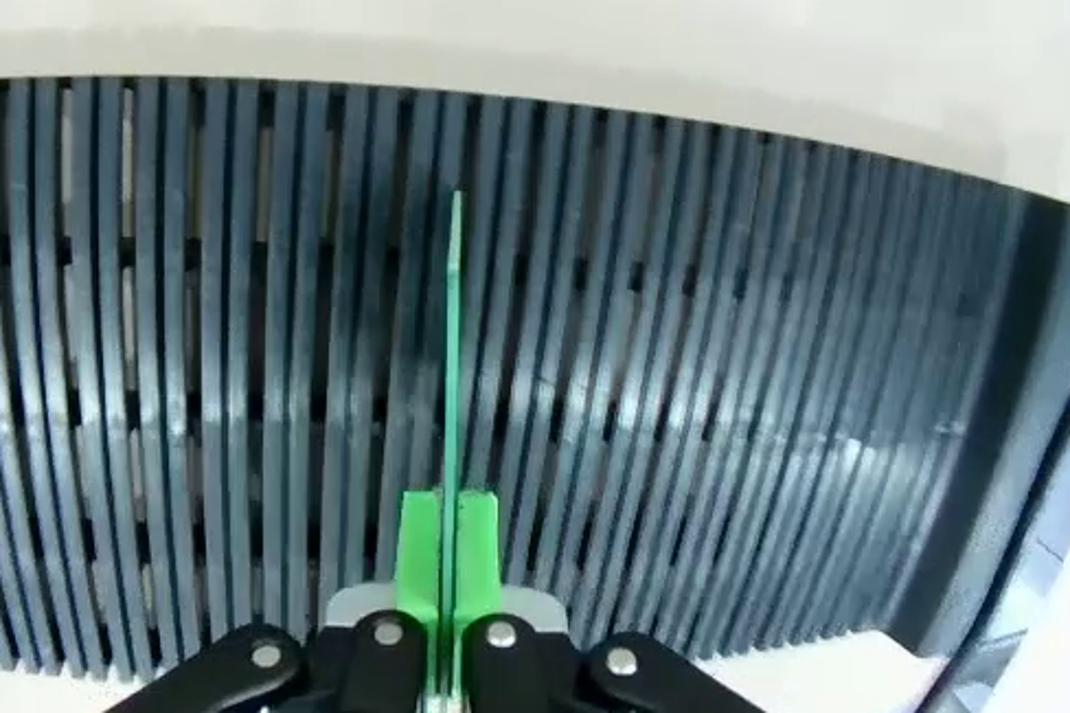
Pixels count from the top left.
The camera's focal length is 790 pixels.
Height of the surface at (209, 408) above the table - 21 millimetres
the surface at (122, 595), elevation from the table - 19 millimetres
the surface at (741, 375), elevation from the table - 20 millimetres
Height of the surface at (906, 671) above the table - 0 millimetres
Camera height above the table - 203 millimetres
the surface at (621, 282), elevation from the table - 21 millimetres
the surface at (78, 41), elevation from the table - 0 millimetres
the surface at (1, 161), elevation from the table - 18 millimetres
